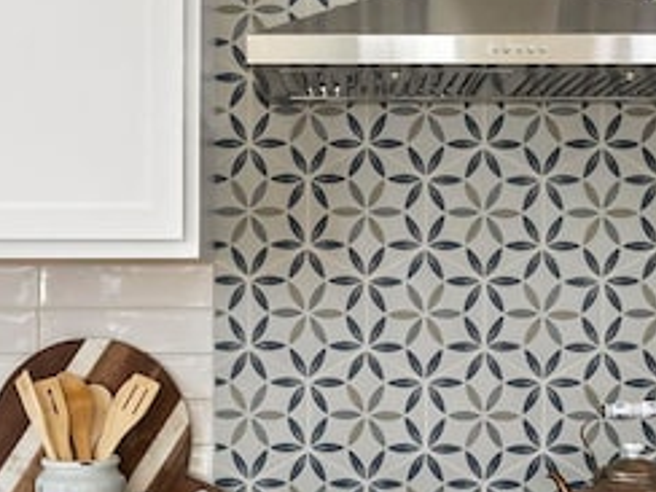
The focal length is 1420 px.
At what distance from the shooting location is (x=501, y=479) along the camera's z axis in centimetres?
248

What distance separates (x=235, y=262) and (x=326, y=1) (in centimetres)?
49

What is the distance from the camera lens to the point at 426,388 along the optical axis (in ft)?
8.17

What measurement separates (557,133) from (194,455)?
33.6 inches

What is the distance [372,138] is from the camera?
2509 mm

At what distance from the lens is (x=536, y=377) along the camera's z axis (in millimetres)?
2491

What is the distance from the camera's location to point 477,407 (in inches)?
98.0

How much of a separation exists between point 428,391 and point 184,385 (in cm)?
43

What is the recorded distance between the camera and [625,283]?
2498 mm

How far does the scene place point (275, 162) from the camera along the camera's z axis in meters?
2.51

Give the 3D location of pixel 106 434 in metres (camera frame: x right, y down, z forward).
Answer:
(-0.38, 0.32, 2.41)

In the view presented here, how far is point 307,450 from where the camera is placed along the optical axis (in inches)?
98.0

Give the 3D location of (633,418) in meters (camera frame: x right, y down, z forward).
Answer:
(0.52, 0.30, 2.43)

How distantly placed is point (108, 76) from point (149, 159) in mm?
137

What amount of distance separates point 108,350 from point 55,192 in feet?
1.47

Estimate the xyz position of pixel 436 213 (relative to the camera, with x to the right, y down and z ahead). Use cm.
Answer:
(19, -6, 250)

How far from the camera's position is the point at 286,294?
250 cm

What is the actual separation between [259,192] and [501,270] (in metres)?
0.45

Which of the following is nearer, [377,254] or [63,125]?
[63,125]

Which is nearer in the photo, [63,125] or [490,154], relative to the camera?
[63,125]
